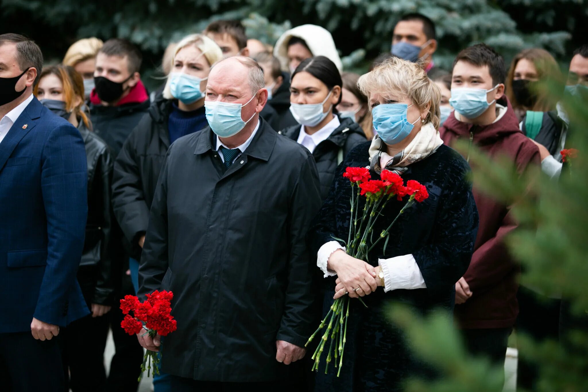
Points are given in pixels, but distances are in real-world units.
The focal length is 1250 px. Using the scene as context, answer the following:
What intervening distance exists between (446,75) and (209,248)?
5.18 m

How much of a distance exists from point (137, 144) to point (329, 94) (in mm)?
1480

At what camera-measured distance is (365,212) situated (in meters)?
6.25

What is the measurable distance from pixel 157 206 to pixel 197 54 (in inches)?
102

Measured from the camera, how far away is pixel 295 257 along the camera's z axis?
6.96m

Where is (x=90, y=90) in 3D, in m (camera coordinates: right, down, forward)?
(-2.09, -1.08, 12.73)

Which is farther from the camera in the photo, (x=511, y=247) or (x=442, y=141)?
(x=442, y=141)

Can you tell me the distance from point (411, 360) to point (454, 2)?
35.3ft

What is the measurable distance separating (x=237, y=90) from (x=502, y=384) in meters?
5.01

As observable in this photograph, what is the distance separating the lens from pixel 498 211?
8.10m

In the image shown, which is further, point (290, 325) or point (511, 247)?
point (290, 325)

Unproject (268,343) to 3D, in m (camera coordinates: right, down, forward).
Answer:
(-0.14, 0.81, 6.83)

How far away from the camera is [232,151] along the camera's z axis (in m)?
7.22

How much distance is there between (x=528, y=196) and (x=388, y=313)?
44cm

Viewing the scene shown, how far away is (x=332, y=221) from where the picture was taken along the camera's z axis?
6.87m

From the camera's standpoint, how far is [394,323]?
20.2ft

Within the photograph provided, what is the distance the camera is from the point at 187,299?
6.86 metres

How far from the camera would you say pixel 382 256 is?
21.2ft

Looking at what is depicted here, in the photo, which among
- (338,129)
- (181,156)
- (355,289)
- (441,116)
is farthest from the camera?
(441,116)

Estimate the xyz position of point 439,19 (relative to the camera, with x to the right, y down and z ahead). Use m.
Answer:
(1.87, -2.26, 15.98)

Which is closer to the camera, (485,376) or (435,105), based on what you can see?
(485,376)

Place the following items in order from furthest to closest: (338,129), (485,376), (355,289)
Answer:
(338,129), (355,289), (485,376)

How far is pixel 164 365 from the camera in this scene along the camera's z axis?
22.9 ft
